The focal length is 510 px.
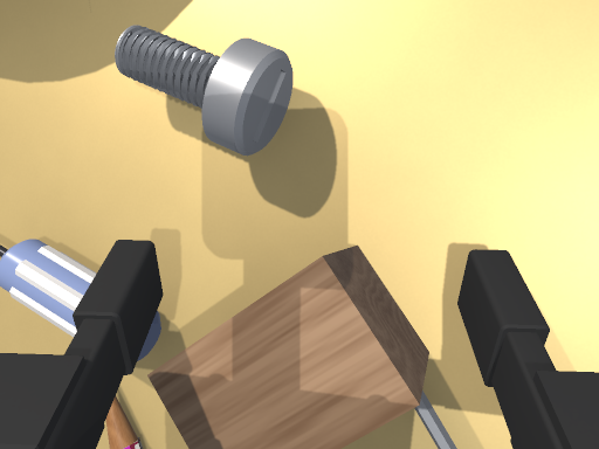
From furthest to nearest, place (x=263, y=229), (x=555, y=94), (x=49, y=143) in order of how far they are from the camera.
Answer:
(x=49, y=143)
(x=263, y=229)
(x=555, y=94)

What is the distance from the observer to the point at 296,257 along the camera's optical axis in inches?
6.18

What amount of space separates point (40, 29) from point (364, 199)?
131mm

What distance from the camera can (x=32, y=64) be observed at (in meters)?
0.18

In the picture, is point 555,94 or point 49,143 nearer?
point 555,94

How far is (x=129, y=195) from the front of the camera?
174 mm

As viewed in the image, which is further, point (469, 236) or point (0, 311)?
point (0, 311)

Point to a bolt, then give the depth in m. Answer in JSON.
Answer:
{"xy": [233, 88], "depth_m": 0.129}

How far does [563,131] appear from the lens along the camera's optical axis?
5.32 inches

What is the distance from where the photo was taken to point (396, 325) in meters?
0.13

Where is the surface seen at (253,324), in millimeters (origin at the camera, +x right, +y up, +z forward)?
(-10, -23, 116)

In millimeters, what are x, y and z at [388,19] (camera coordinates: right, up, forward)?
(26, 59, 148)

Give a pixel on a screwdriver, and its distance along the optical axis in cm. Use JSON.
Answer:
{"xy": [53, 285], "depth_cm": 15.9}

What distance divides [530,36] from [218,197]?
0.330 ft

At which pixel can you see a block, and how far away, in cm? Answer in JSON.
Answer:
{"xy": [300, 365], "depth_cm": 11.3}

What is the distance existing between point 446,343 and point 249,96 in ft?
0.28

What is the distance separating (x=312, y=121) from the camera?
0.15 metres

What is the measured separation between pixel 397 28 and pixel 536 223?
6.7cm

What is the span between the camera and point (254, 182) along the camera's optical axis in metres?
0.16

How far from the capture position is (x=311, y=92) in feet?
0.51
